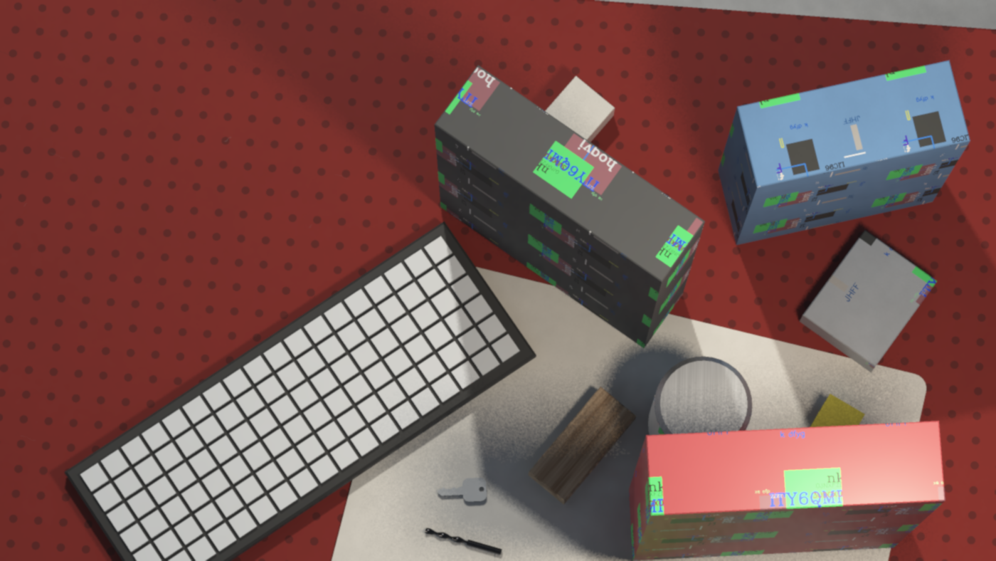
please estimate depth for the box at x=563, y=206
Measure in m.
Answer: About 2.27 m from the camera.
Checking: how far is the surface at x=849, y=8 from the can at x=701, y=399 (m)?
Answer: About 1.24 m apart.
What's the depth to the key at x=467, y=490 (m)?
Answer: Roughly 2.50 m from the viewpoint.
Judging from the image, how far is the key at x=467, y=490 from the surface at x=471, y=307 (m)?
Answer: 0.14 m
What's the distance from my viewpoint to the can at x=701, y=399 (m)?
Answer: I'd say 2.41 m.
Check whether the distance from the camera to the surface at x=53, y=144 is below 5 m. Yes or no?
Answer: yes
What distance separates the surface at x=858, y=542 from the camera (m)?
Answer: Depth: 2.45 m.
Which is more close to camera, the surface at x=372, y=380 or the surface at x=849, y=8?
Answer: It's the surface at x=372, y=380.
